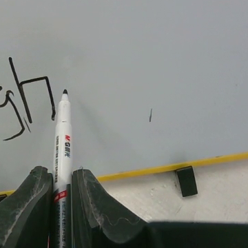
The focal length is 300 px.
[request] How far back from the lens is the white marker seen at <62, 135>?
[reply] around 160 mm
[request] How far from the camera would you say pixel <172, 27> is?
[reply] around 203 mm
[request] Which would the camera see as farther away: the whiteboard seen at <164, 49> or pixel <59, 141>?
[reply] the whiteboard seen at <164, 49>
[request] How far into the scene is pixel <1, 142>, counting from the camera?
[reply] around 226 mm
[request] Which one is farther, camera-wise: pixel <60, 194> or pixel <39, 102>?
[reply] pixel <39, 102>
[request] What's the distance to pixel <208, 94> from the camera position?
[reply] around 233 mm
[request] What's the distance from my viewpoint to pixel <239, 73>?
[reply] around 228 mm
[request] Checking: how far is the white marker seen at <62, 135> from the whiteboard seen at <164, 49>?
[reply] around 95 mm
